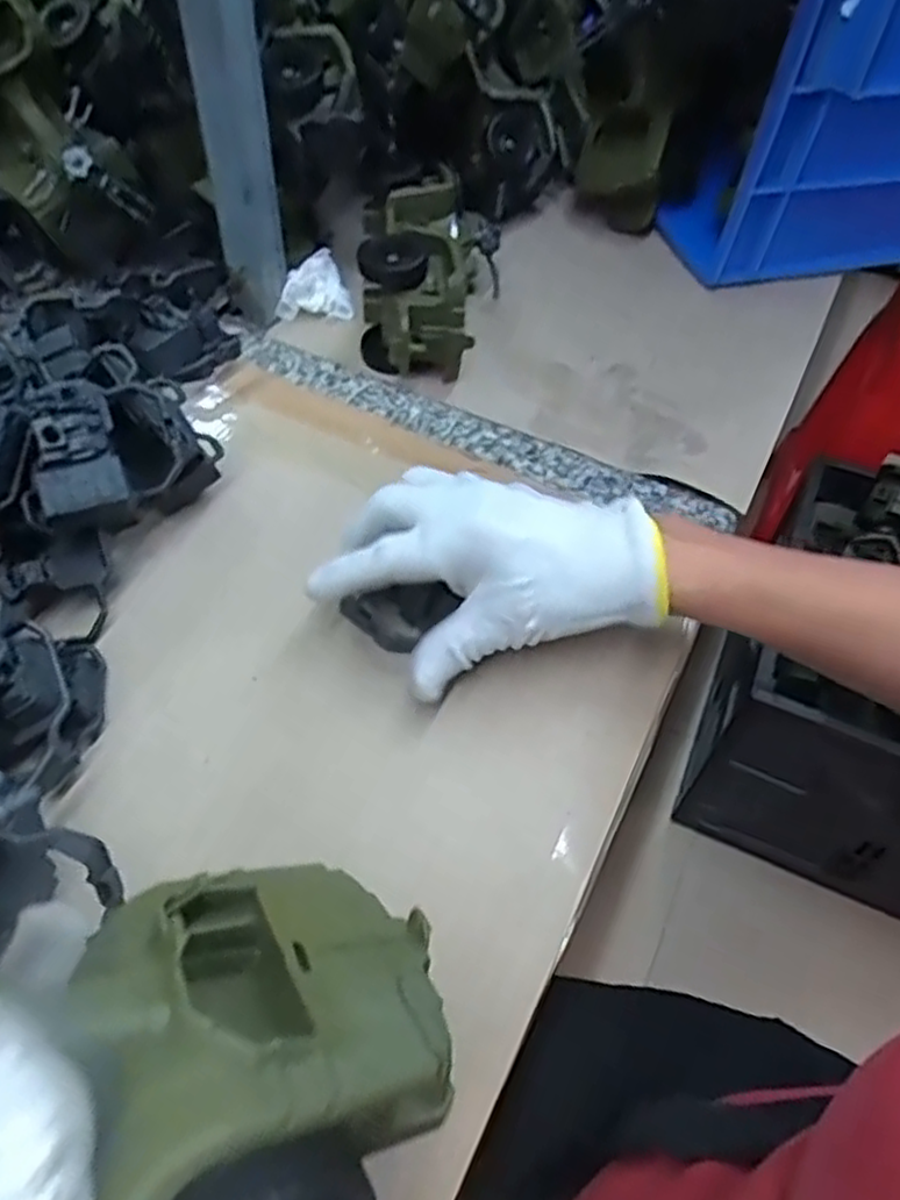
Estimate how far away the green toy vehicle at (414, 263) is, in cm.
56.3
